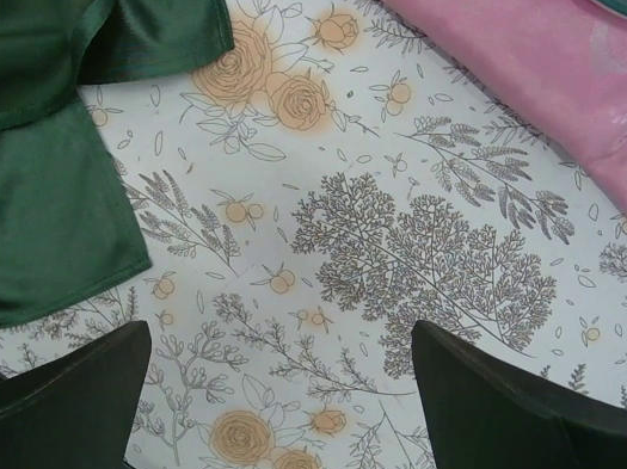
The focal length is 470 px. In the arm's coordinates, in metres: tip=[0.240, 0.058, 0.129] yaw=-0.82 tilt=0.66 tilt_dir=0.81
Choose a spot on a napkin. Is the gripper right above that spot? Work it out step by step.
Napkin: at (10, 230)
Going straight down, the gripper lands at: (292, 259)
Error right in the picture ≈ -0.163 m
Error up in the picture ≈ 0.017 m
Picture right, in the arm's axes = (cos(yaw), sin(yaw)) = (cos(-0.82), sin(-0.82)) = (0.682, -0.731)
Picture up, in the arm's axes = (-sin(yaw), cos(yaw)) = (0.731, 0.682)
Move = error right × picture right + error up × picture up = -0.163 × (0.682, -0.731) + 0.017 × (0.731, 0.682) = (-0.099, 0.131) m
Target = tip + move = (0.240, 0.058) + (-0.099, 0.131) = (0.141, 0.189) m
Length of the move = √((-0.099)² + 0.131²) = 0.164 m
Lined up (within 0.02 m)? 0.164 ≥ 0.02, so no
